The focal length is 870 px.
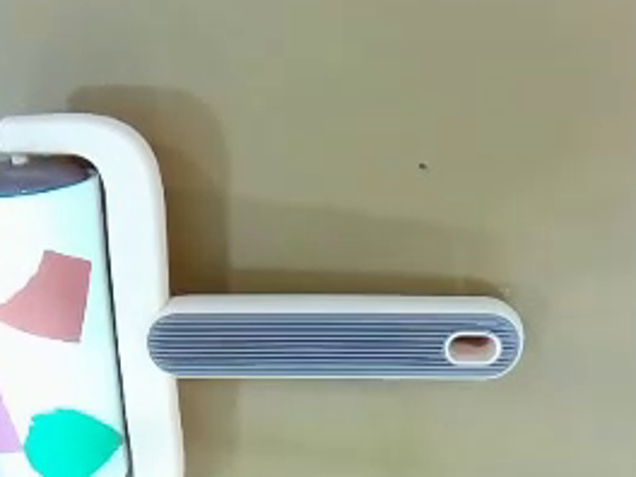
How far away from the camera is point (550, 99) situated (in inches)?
9.93

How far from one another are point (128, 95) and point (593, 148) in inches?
5.68

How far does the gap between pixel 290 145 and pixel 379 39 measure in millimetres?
43

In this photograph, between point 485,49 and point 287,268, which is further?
point 287,268

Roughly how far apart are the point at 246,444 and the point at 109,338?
0.074m

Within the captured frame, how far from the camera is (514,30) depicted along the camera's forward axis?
247 millimetres

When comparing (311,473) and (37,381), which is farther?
(311,473)

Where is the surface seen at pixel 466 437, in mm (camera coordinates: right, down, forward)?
(51, 68, 292)

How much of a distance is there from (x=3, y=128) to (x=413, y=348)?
0.468 feet

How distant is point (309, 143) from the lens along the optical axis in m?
0.267

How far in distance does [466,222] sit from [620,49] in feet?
0.235

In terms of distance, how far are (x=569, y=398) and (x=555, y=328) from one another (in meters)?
0.027

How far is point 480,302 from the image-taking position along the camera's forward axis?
0.260m

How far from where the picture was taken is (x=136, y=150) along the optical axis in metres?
0.252

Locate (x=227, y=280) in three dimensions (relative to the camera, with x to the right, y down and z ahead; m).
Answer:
(-0.030, 0.014, 0.286)

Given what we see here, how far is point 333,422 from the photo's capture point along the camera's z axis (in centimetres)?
29.8

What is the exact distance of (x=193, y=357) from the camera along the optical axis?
263 millimetres

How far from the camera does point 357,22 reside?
0.253 metres

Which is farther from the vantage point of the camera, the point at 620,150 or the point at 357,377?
the point at 357,377

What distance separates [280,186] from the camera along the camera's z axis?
0.273 m

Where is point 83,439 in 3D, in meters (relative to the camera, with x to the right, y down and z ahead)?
(-0.074, 0.061, 0.259)
